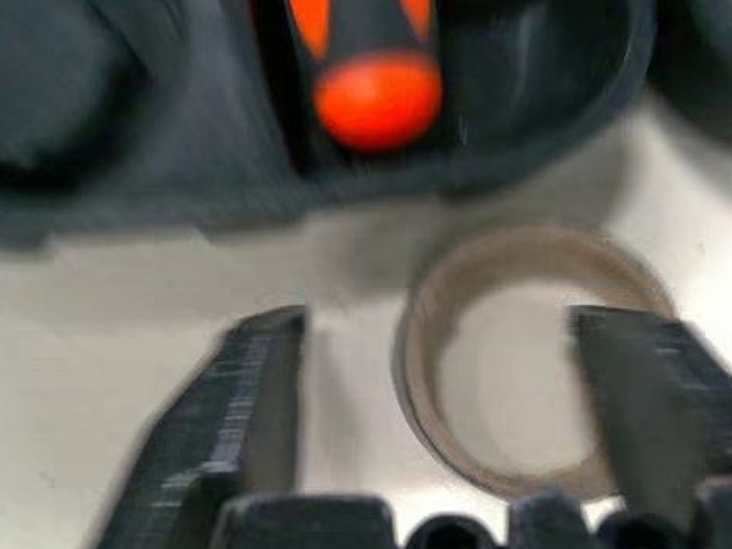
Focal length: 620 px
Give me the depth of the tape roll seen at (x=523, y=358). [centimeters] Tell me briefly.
Depth: 12 cm.
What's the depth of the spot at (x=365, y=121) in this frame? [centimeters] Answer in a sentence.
That's 11 cm.
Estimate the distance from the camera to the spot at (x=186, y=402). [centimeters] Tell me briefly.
About 7 cm.
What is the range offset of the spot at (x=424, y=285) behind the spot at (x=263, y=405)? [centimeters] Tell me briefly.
By about 4 cm.
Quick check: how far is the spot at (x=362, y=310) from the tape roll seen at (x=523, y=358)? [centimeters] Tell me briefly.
About 3 cm apart.
